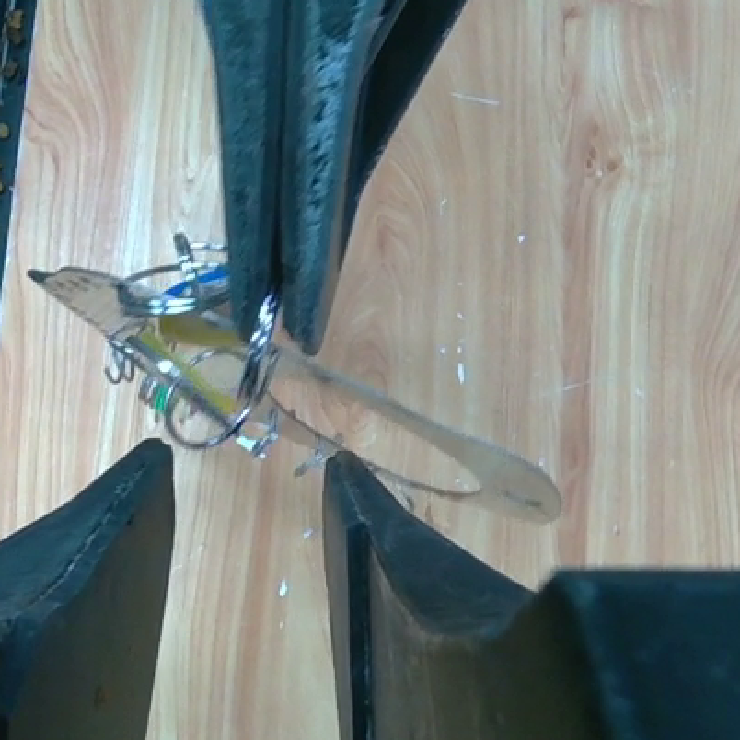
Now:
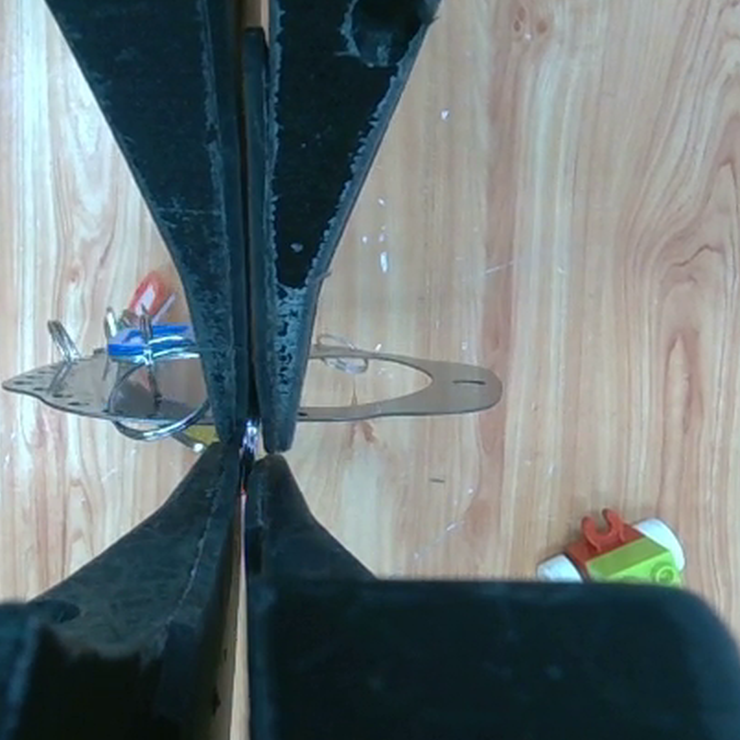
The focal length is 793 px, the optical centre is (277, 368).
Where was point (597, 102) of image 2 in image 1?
[668, 234]
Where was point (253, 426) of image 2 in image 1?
moved
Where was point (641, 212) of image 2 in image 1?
[718, 340]
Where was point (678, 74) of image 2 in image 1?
out of view
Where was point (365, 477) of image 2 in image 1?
hidden
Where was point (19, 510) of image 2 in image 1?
hidden
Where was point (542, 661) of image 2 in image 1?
on the gripper
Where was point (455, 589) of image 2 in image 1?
on the gripper
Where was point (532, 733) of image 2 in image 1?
on the gripper
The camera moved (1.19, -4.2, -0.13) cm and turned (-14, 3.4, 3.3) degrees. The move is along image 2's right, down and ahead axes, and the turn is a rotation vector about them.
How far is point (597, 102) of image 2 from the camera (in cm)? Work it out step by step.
Same point in image 1: (668, 234)
Lens distortion: small
Corrected for the turn = (668, 234) rotated by (14, -3.4, -3.3) degrees = (624, 6)
Shift in y = 6 − 102 = -96 px
Pixels from centre = 6 − 368 = -362 px
Depth = (focal length × move down − pixels from centre × move ahead) ÷ shift = (793 × (-4.2) − (-362) × (-0.13)) ÷ (-96) = (-3330.6 − 47.06) ÷ (-96) = -3377.66 ÷ (-96) = 35.2 cm
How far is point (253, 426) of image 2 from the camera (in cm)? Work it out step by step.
Same point in image 1: it moved, so can't triangulate
Depth ≈ 13.5 cm
